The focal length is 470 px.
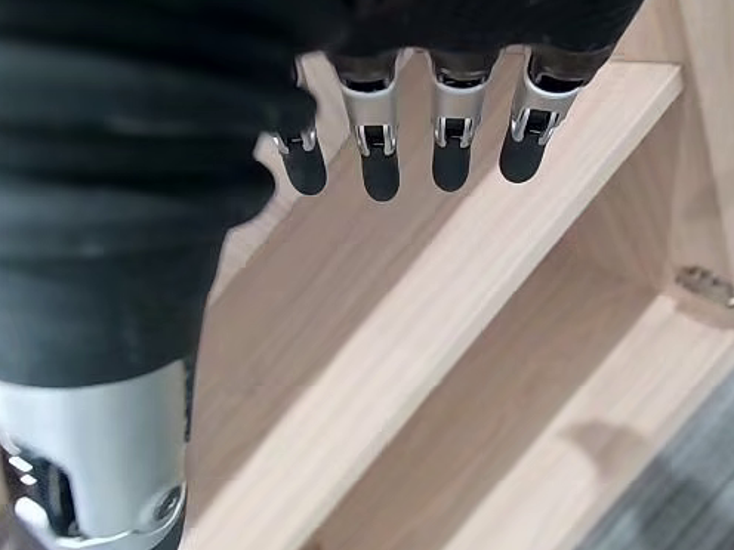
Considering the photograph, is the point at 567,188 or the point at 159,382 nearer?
the point at 159,382

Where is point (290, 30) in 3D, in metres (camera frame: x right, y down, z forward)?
(-0.009, -0.029, 0.057)

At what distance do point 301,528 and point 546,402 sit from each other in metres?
0.414

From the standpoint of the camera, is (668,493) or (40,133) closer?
(40,133)

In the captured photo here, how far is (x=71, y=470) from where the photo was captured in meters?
0.065

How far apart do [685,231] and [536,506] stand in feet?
1.211

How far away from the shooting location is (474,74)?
0.132 metres

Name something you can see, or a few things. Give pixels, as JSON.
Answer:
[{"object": "inner shelf", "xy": [506, 284]}]

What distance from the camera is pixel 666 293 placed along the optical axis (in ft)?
1.861

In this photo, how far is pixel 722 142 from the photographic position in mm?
321

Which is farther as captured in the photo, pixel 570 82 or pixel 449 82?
pixel 449 82

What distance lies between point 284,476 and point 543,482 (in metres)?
0.381

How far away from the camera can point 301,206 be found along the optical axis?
1.819ft

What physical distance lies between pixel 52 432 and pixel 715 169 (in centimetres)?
42.2

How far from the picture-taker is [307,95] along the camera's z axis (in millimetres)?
68

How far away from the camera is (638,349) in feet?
1.952

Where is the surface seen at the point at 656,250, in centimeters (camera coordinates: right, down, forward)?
(30.6, -2.6, 49.7)

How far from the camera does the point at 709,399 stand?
0.547 metres
